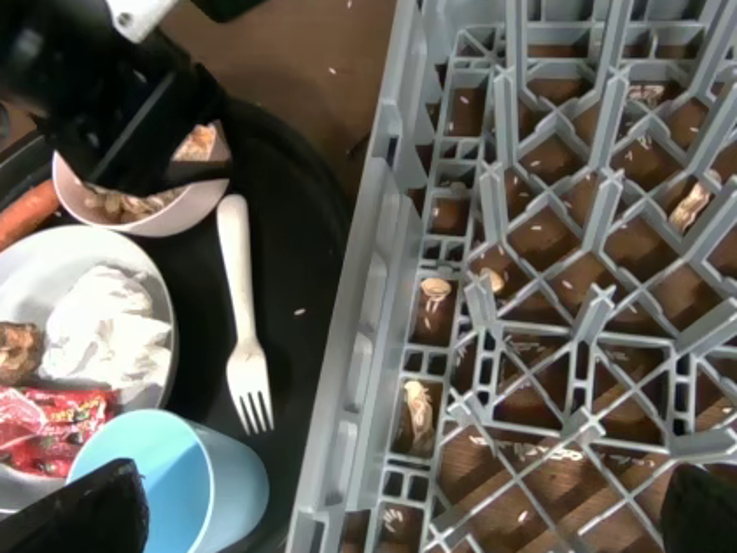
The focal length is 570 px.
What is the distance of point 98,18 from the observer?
0.770ft

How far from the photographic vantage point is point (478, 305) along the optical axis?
0.893 ft

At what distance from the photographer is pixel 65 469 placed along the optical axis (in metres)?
0.362

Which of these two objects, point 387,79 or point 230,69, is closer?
point 387,79

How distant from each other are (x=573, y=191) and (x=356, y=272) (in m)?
0.161

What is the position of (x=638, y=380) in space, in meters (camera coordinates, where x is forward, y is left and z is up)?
(0.293, -0.143, -0.055)

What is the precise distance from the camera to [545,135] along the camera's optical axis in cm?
35.2

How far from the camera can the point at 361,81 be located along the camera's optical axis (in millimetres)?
413

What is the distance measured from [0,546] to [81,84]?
211mm

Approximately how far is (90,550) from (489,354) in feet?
0.826

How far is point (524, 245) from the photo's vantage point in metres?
0.340

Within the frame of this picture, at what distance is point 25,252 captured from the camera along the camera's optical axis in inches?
16.56

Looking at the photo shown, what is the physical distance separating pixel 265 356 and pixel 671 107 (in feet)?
0.946

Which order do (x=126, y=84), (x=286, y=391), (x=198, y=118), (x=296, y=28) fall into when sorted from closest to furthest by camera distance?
(x=126, y=84) → (x=198, y=118) → (x=286, y=391) → (x=296, y=28)

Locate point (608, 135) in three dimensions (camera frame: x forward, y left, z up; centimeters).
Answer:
(29.7, -12.8, 7.5)

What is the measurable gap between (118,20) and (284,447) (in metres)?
0.235

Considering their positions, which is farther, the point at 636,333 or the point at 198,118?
the point at 636,333

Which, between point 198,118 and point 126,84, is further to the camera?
point 198,118

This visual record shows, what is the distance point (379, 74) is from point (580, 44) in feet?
0.456

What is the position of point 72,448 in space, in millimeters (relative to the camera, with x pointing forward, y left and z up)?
(362, 185, -108)

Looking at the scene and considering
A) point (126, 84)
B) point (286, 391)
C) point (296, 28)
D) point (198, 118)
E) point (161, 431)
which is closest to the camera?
point (126, 84)

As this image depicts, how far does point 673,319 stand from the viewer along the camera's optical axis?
30.4 cm

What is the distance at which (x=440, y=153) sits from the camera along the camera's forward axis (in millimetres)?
360
